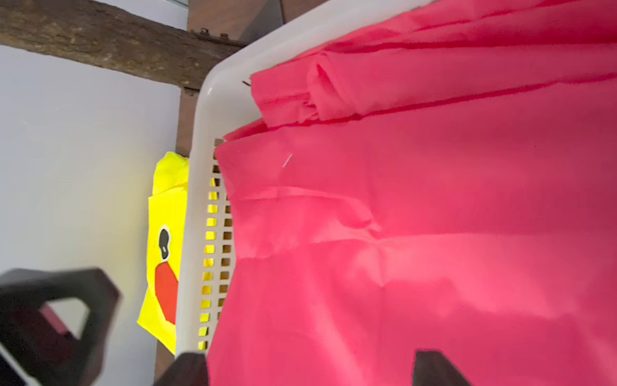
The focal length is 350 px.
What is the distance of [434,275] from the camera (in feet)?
0.521

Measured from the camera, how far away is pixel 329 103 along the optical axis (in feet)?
0.621

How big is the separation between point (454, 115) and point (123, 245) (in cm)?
59.9

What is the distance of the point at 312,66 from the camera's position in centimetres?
18.9

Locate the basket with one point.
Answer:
(205,161)

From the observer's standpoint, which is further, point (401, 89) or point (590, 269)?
point (401, 89)

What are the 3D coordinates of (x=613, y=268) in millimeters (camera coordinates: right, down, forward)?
(102, 23, 126)

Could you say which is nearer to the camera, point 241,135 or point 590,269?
point 590,269

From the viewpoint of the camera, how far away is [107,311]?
0.451ft

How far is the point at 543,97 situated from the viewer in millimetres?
136

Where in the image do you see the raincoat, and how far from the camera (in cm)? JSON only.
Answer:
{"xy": [510, 238], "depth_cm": 14.3}

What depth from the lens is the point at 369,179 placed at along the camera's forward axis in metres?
0.173

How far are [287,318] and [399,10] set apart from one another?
15.3 cm

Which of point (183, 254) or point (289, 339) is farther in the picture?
point (183, 254)

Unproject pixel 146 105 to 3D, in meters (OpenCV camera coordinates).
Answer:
(-0.288, -0.146, 0.601)

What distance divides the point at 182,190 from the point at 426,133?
38.9 centimetres

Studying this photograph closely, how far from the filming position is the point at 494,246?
14.6cm

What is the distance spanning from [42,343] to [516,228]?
0.681ft

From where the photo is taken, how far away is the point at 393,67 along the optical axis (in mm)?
165
